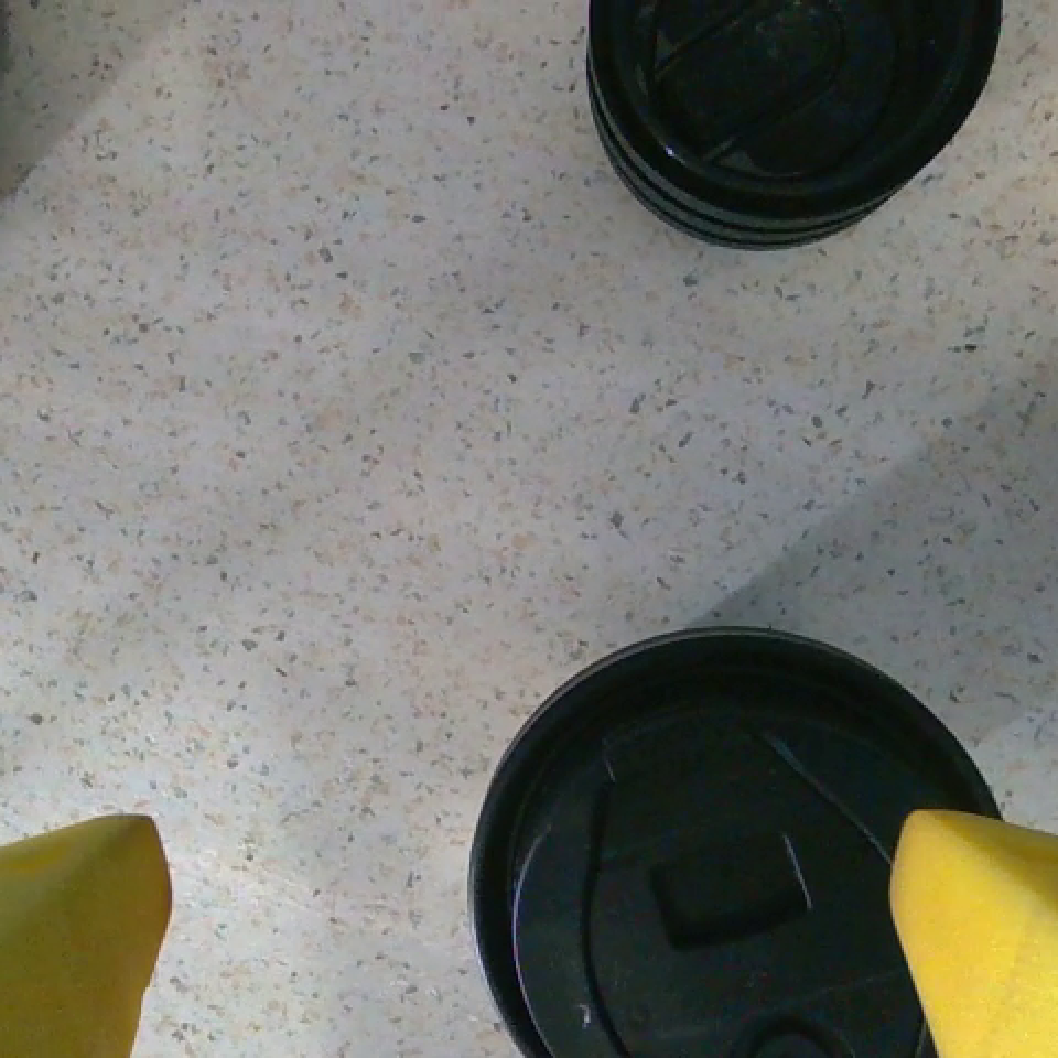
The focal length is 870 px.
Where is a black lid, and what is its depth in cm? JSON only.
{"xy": [763, 122], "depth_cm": 20.7}
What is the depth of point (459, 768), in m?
0.239
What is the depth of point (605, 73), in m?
0.197
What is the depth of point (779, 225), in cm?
20.0
